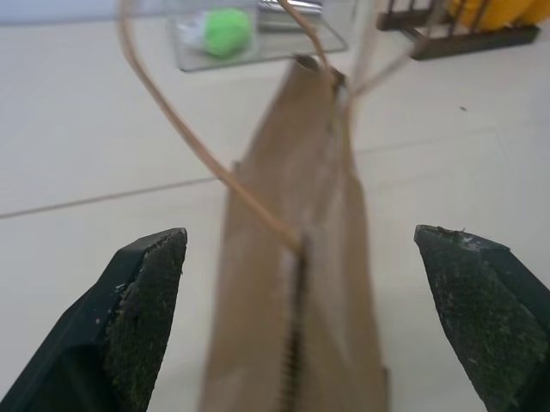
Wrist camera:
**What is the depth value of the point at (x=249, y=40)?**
46.6 cm

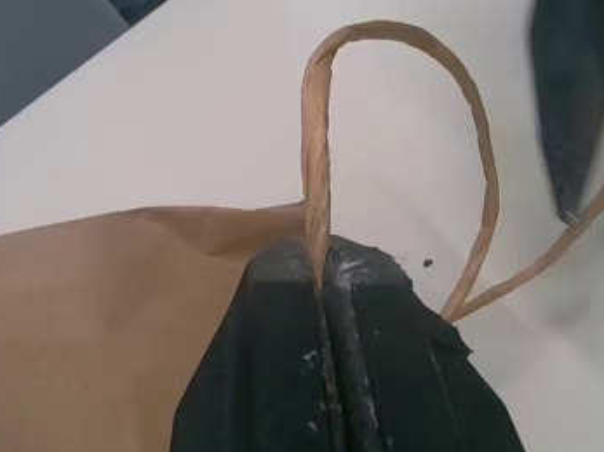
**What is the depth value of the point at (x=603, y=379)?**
17.2 cm

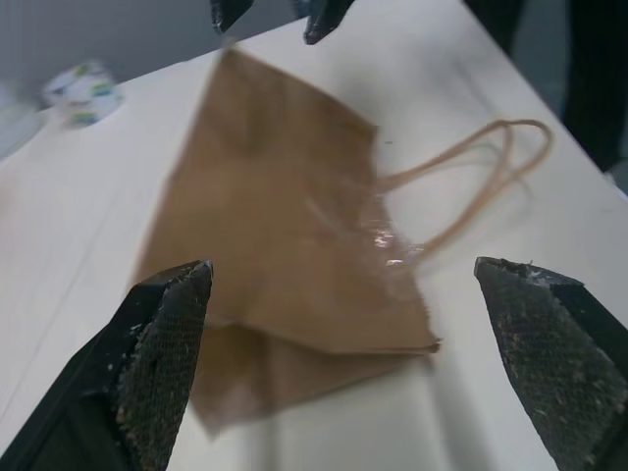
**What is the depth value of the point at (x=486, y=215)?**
23.2 cm

